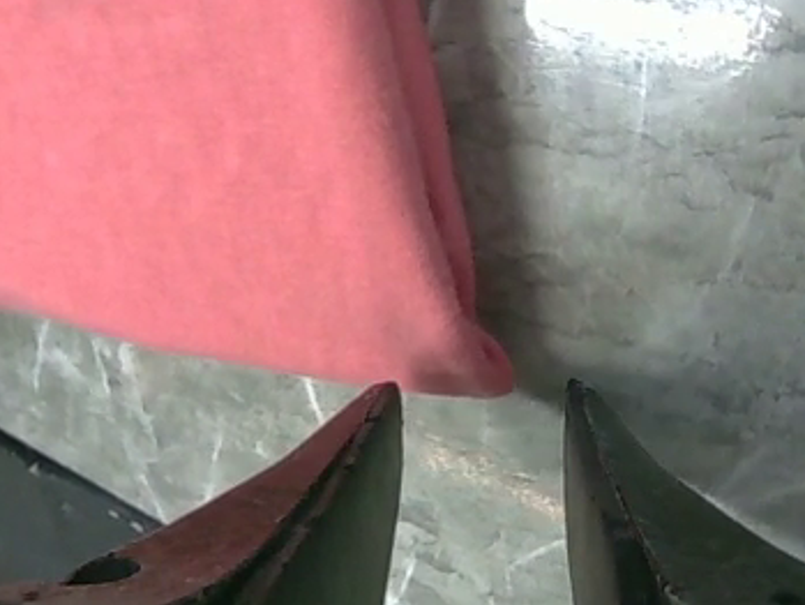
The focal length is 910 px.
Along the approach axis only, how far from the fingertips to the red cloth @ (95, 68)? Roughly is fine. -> 52mm
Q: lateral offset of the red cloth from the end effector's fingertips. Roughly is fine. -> 69mm left
